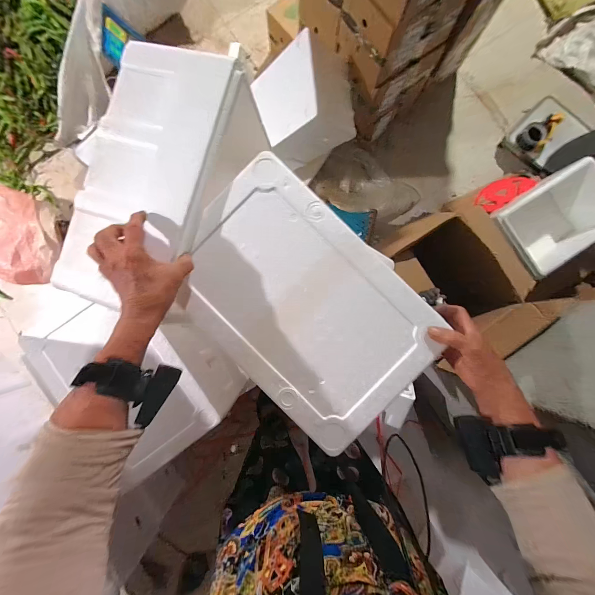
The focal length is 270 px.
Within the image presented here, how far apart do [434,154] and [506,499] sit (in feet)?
3.969

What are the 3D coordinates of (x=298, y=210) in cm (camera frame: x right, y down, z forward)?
(0.1, -12.6, 39.3)

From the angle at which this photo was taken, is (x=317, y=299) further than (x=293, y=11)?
No

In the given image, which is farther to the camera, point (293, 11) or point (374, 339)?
point (293, 11)

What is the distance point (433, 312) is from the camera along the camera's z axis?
0.410 m

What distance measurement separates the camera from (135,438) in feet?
0.961

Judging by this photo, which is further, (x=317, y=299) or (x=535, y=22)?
(x=535, y=22)

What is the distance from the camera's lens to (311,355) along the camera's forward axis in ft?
1.299

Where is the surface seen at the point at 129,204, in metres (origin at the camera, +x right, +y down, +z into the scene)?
(-0.235, -0.130, 0.378)

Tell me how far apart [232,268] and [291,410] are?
22.4 cm

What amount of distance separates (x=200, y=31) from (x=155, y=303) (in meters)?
1.617

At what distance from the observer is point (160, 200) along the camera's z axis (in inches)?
14.83

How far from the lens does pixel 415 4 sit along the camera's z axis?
65.7 centimetres

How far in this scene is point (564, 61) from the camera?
102.3 centimetres

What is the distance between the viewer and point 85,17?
3.396ft

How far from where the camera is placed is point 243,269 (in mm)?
397

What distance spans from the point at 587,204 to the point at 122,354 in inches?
46.92

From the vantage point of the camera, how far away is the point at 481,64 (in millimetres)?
1121

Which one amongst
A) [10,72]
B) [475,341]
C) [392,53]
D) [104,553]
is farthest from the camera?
[10,72]

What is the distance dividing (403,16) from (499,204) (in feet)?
2.144

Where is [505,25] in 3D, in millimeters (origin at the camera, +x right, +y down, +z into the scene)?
(835, -1089, 1081)

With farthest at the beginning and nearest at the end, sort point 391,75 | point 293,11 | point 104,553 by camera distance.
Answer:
point 293,11 > point 391,75 > point 104,553

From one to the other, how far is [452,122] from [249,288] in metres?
1.208
